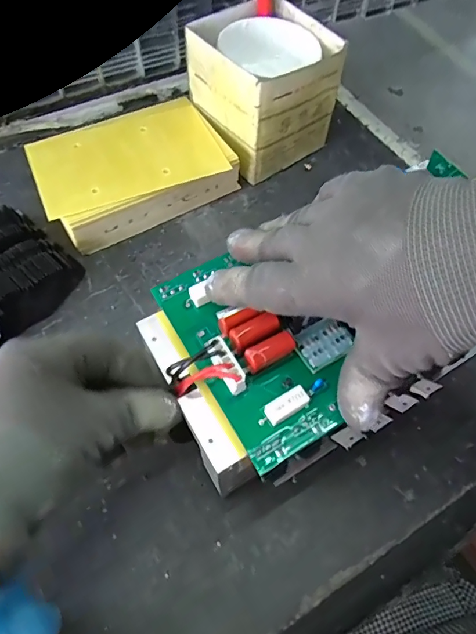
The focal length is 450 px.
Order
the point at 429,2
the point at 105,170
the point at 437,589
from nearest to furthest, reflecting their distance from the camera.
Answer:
the point at 105,170, the point at 437,589, the point at 429,2

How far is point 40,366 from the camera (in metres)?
0.22

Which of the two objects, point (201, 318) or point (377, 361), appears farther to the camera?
point (201, 318)

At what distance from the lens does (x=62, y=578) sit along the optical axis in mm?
278

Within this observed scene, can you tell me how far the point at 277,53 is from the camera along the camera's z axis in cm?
45.5

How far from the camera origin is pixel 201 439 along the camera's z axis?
0.785ft

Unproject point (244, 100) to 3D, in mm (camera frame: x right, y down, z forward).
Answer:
(5, -190, 390)

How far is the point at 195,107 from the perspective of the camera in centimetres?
45.8

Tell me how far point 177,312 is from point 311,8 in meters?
0.59

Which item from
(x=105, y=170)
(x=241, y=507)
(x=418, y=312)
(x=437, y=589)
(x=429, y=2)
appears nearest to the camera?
(x=418, y=312)

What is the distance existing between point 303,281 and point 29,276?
0.25 metres

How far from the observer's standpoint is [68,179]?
0.39 m

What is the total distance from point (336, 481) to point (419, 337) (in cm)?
16.8

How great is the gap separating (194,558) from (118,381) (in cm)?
12.6

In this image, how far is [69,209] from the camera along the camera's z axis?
0.38 meters

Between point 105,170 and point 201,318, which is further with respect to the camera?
point 105,170

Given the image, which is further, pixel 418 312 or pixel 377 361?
pixel 377 361

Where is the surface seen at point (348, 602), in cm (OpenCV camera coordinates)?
(6.8, 17.6, 28.2)

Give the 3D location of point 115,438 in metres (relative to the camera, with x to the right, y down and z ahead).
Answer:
(-0.062, 0.062, 0.234)

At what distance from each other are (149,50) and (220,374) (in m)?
0.47

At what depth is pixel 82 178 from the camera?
1.292 feet

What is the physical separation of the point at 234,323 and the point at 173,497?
13.9 cm

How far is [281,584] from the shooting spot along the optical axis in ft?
0.93
